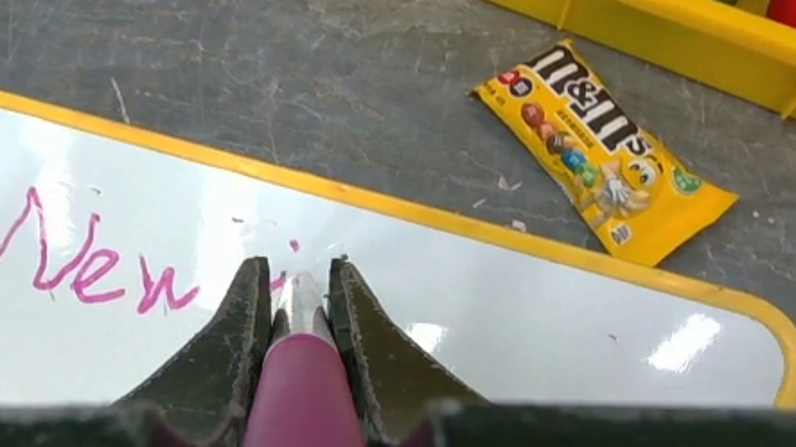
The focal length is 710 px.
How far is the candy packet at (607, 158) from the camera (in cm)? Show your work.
Actual size ≈ 12.3 cm
Opposite edges: (516, 67), (688, 238)
Apparent size = √((688 - 516)² + (238 - 67)²) = 243 px
Distance from the camera = focal length · actual size / apparent size = 710 · 12.3 / 243 = 35.9 cm
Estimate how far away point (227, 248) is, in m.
0.229
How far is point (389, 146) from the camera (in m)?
0.390
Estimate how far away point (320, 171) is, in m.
0.388
